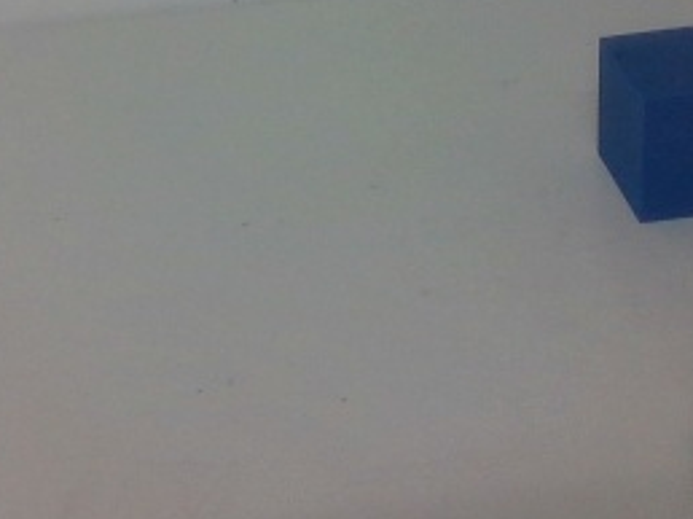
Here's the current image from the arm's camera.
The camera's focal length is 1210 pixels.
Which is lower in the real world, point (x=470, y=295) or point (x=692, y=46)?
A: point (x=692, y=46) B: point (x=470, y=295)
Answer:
B: point (x=470, y=295)
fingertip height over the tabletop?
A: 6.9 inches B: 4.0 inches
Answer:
A: 6.9 inches
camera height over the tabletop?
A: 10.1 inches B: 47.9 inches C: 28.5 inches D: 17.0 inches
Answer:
A: 10.1 inches
